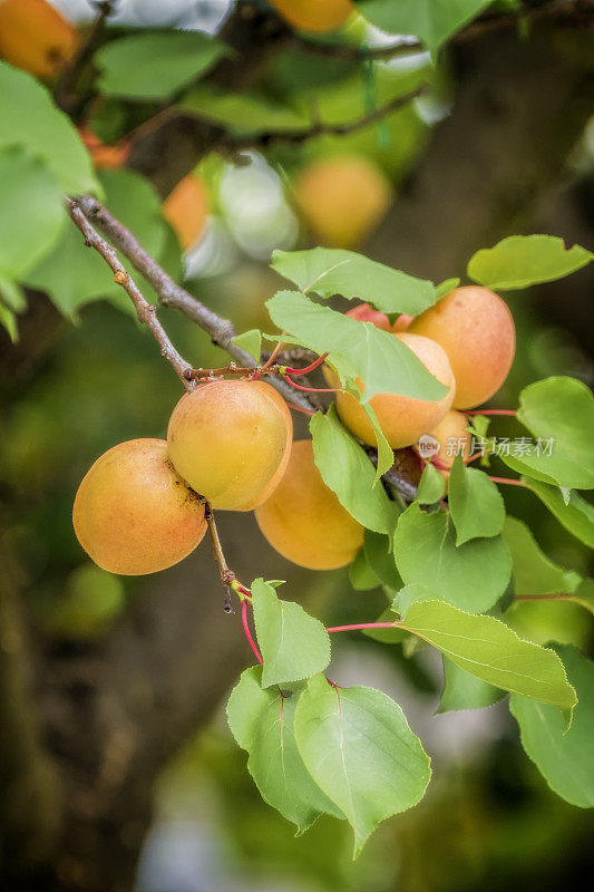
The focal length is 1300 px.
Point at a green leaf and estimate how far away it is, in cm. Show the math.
Pixel: (356, 347)
Endpoints: (269, 300), (440, 396)
Size in pixels = √((440 - 269)² + (396 - 300)²) = 196 px
Physical size ≈ 6.4 cm
Depth = focal length · physical size / size in pixels = 1300 · 6.4 / 196 = 42.4 cm
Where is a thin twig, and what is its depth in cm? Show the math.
Pixel: (178, 293)
Endpoints: (78, 197), (308, 409)
Size in pixels = √((308 - 78)² + (409 - 197)²) = 313 px
Physical size ≈ 11.5 cm
Depth = focal length · physical size / size in pixels = 1300 · 11.5 / 313 = 47.8 cm
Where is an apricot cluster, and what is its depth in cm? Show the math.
Pixel: (266, 458)
Endpoints: (83, 542), (514, 341)
Size in pixels = √((514 - 83)² + (542 - 341)²) = 476 px
Physical size ≈ 16.5 cm
Depth = focal length · physical size / size in pixels = 1300 · 16.5 / 476 = 45.1 cm
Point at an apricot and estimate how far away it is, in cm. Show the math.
Pixel: (137, 511)
Endpoints: (116, 446), (156, 571)
Size in pixels = √((156 - 116)² + (571 - 446)²) = 131 px
Physical size ≈ 4.5 cm
Depth = focal length · physical size / size in pixels = 1300 · 4.5 / 131 = 44.7 cm
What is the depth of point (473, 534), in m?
0.473
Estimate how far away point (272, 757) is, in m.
0.438
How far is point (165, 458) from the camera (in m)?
0.450
